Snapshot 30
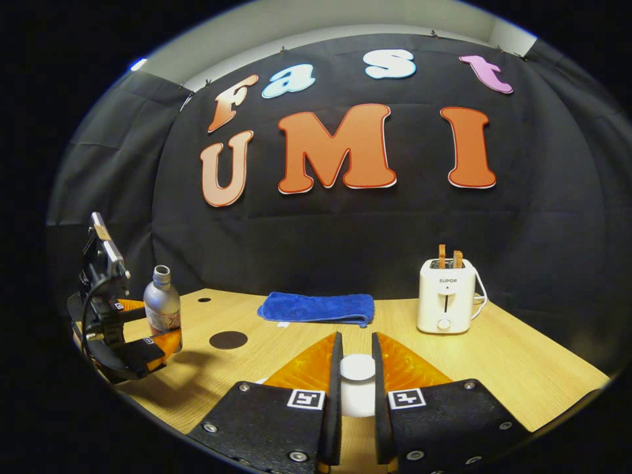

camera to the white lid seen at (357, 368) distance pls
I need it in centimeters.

9.7 centimeters

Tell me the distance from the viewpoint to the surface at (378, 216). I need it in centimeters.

58.3 centimeters

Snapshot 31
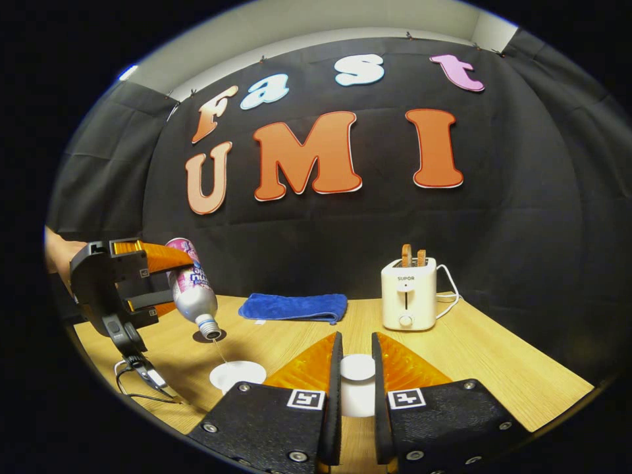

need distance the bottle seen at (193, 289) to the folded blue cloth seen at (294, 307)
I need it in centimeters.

42.0 centimeters

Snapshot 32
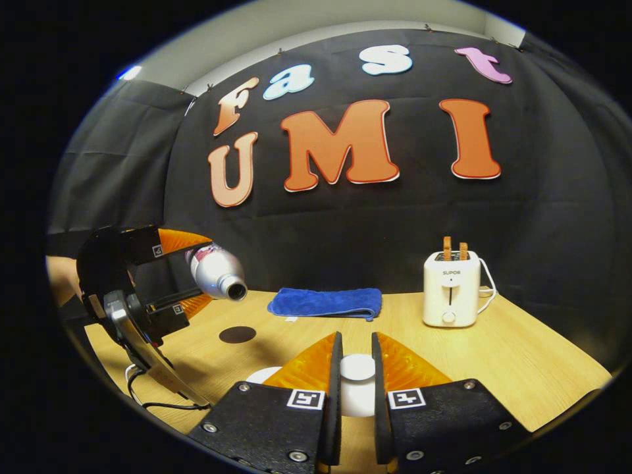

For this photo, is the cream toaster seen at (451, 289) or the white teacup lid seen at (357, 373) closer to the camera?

The white teacup lid

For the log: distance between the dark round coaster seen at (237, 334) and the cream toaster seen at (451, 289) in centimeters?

50.9 centimeters

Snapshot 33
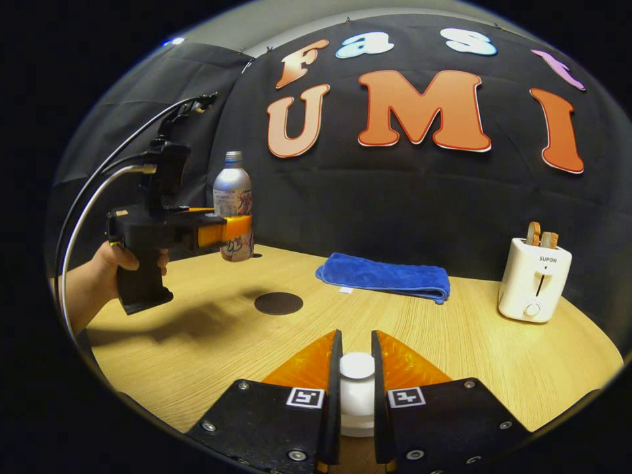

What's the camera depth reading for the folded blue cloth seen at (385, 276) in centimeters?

49.9 centimeters

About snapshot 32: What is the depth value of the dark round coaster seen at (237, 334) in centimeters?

46.0 centimeters

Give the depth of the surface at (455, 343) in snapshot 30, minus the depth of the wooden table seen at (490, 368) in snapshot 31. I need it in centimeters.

12.6 centimeters

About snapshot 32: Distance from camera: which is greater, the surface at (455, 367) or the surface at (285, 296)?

The surface at (285, 296)

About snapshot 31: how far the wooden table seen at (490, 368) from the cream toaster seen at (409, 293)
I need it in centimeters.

24.1 centimeters

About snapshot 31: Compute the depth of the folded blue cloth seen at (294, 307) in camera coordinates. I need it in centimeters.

62.0 centimeters

